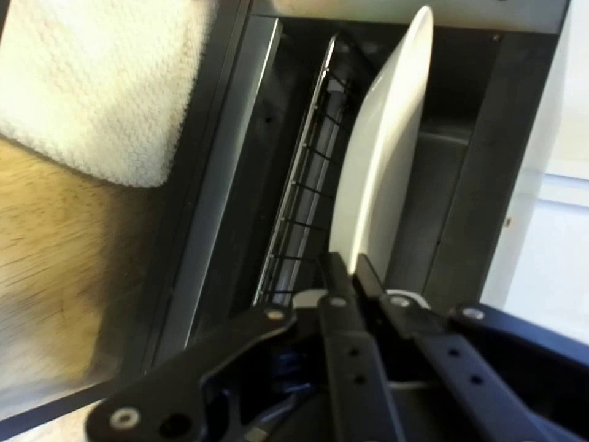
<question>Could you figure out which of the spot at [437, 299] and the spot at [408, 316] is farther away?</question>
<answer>The spot at [437, 299]</answer>
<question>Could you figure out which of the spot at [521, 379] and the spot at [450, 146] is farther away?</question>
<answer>The spot at [450, 146]</answer>
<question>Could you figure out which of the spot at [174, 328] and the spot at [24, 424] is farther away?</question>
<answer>The spot at [174, 328]</answer>
